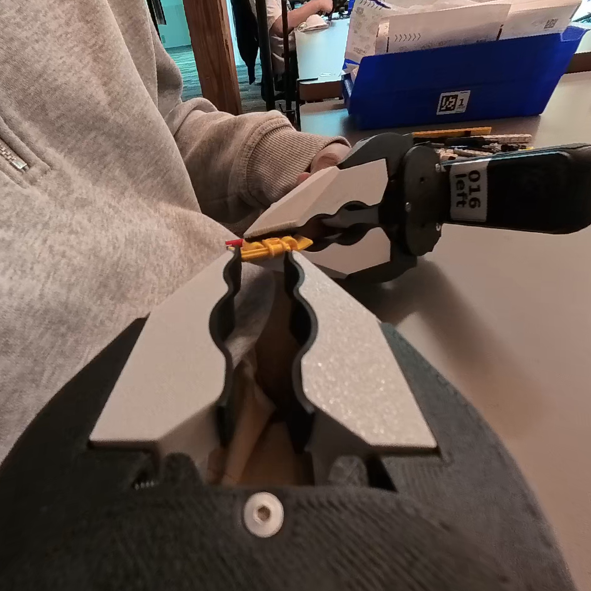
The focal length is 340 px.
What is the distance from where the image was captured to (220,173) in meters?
0.308

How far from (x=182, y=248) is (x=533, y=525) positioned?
0.211 meters

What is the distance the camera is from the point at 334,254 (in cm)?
18.7

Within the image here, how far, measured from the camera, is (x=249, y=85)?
2.897 meters

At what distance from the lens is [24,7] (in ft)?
0.470

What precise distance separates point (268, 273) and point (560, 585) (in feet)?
0.628

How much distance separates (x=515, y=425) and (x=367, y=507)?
174mm

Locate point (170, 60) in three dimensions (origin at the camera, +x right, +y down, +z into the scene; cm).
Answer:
(-11.8, -21.8, 29.1)

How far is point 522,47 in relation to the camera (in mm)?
457

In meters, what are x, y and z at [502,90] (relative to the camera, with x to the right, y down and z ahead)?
(0.291, -0.296, 0.500)

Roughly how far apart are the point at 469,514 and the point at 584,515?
0.152 metres

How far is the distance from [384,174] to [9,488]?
211mm

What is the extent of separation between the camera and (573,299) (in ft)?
0.830

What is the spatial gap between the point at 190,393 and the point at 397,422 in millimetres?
43

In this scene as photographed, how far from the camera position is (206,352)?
8.2 cm

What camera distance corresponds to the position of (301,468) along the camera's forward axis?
0.187 metres

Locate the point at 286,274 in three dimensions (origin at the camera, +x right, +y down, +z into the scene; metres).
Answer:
(-0.004, -0.009, 0.128)

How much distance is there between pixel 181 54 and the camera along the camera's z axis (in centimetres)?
438.5
